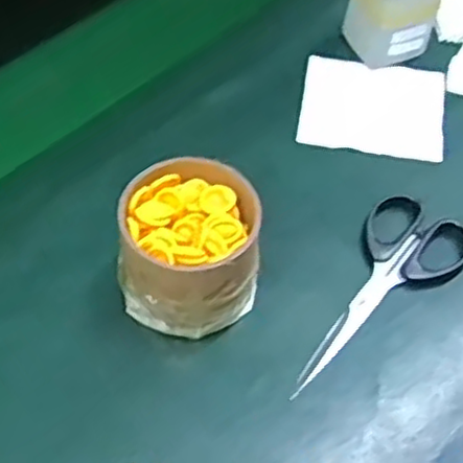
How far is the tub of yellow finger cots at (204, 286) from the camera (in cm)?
45.2
